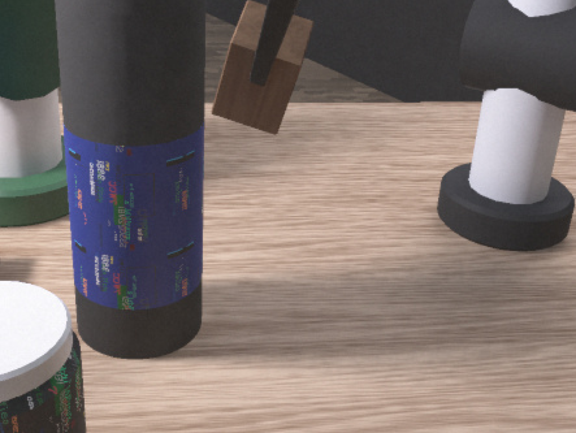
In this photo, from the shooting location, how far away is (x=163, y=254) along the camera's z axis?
0.50 meters

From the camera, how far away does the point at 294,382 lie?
526 mm

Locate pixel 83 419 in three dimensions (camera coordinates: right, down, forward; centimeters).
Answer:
(-10.3, 10.2, 40.4)

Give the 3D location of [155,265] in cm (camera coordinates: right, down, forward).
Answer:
(-8.4, 3.1, 50.6)

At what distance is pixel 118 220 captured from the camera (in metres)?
0.49

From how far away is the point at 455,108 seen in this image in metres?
1.00

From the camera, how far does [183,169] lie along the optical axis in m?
0.49

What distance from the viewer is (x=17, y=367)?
1.146ft

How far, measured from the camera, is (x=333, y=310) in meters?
0.60

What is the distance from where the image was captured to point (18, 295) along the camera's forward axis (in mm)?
396

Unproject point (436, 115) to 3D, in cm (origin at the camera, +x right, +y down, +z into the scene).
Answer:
(18.0, -12.4, 97.7)

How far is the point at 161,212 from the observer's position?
1.608 feet
